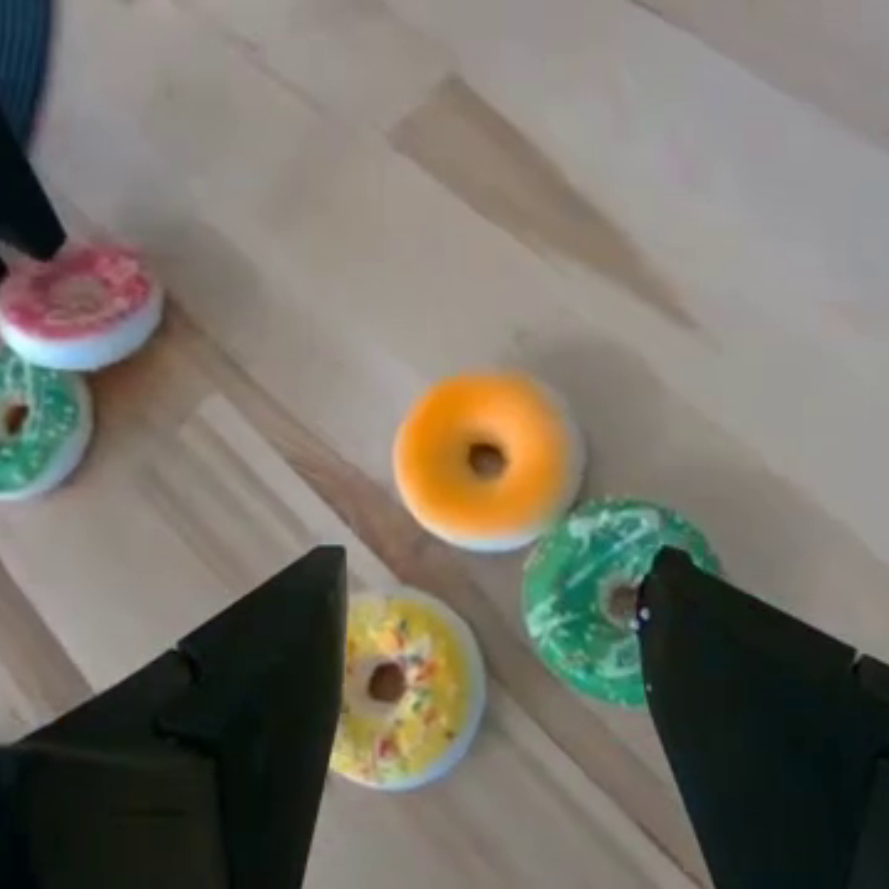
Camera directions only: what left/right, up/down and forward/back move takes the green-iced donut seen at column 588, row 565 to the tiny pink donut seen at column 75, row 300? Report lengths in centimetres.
14.6 centimeters to the left, 7.3 centimeters up, 5.1 centimeters forward
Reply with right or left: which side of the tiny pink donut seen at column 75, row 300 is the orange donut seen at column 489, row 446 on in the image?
right
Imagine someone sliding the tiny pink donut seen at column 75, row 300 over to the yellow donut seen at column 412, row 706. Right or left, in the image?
right
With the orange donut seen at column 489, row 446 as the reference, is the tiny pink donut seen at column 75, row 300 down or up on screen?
up
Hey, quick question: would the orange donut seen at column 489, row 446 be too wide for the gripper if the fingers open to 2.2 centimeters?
yep
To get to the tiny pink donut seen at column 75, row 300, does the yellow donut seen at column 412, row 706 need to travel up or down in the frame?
up
